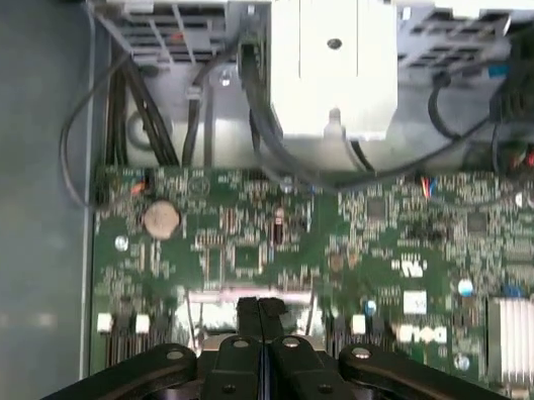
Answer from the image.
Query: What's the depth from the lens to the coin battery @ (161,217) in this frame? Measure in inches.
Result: approx. 8.9 inches
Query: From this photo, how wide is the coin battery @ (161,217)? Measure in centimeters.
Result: approx. 2.1 centimeters
